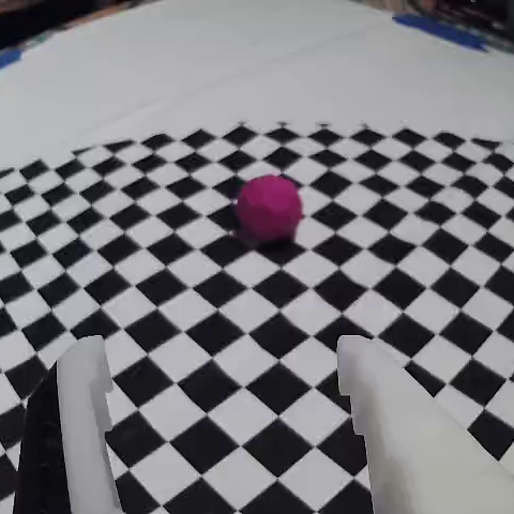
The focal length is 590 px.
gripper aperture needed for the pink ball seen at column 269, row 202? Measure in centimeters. 3
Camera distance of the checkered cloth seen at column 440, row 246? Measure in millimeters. 299
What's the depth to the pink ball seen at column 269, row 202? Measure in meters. 0.29
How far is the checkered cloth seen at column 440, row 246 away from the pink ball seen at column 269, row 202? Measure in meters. 0.09
